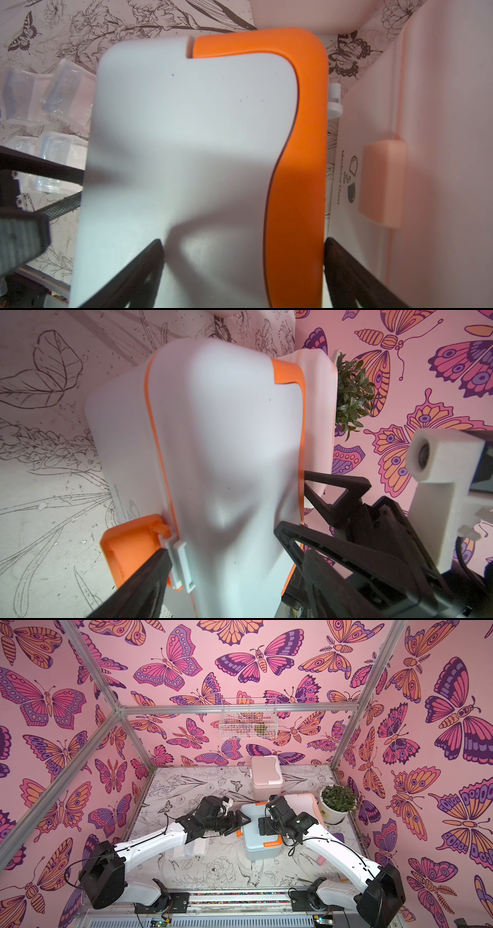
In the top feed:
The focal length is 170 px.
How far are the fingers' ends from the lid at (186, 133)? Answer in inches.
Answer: About 3 in.
